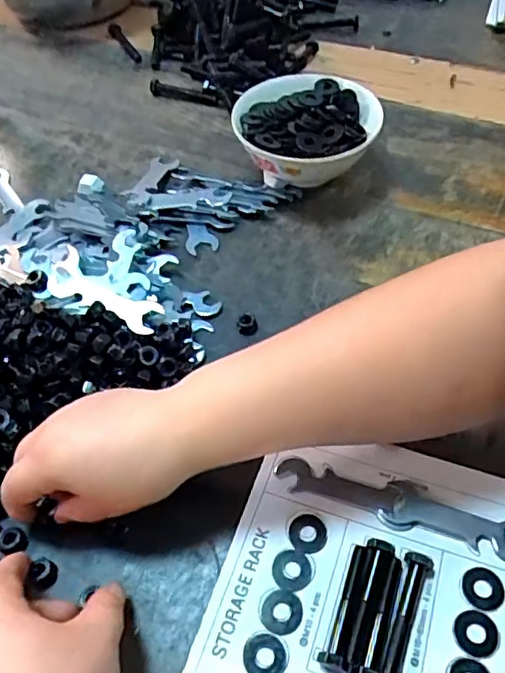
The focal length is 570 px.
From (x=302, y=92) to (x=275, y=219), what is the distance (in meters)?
0.131

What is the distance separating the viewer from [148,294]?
46.7 centimetres

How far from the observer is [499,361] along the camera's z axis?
0.300 metres

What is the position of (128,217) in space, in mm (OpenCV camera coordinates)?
(-110, -106, 516)

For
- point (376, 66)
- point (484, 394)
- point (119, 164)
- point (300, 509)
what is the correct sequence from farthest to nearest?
point (376, 66) > point (119, 164) > point (300, 509) > point (484, 394)

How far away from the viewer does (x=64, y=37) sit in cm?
79.1

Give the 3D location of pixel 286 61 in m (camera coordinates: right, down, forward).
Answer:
(0.041, -0.330, 0.694)

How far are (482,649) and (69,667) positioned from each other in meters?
0.222

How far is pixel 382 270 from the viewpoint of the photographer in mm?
501

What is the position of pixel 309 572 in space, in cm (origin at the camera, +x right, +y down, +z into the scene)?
(3.5, 14.6, 34.8)

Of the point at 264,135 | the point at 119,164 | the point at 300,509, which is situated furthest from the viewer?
the point at 119,164

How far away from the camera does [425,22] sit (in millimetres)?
770

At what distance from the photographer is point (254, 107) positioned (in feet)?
1.867

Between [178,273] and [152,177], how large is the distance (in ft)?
0.415

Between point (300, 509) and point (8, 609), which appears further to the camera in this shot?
point (300, 509)

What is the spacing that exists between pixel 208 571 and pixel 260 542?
37 mm

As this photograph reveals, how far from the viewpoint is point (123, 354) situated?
42.4 cm

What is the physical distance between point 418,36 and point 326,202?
33.9 cm

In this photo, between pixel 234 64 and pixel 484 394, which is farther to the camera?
pixel 234 64

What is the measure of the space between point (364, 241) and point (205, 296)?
15.6 cm

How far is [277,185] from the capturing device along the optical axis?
0.566 metres

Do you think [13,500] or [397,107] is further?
[397,107]

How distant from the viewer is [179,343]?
1.446 ft
